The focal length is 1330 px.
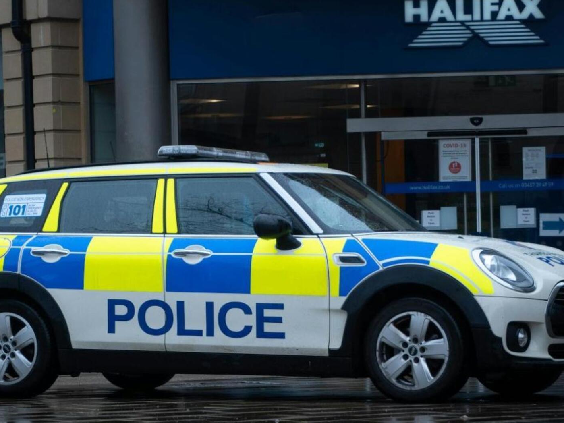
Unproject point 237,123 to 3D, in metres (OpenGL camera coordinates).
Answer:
(-0.54, 1.06, -16.06)

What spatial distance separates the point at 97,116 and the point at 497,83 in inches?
197

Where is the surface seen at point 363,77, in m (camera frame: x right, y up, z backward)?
(0.96, 1.58, -15.69)

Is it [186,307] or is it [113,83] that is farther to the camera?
[113,83]

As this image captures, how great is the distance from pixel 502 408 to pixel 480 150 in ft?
26.8

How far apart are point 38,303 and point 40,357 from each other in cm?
37

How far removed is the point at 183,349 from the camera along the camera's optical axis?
8502 millimetres

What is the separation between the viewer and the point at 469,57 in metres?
15.5

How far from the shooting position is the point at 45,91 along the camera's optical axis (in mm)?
16573

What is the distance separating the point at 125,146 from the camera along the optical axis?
15.9m

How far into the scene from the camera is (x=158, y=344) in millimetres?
8581

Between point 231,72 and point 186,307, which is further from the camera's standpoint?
point 231,72

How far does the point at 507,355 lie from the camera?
770 centimetres

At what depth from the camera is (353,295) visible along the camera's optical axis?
8014mm

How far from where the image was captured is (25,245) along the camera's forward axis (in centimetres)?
910

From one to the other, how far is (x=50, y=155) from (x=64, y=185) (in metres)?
7.50

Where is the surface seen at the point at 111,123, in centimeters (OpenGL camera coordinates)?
(-215, 110, -1677)

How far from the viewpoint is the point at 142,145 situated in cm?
1582

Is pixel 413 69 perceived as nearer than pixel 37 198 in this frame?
No

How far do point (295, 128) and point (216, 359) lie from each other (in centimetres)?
778

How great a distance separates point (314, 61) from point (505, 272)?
8.17m
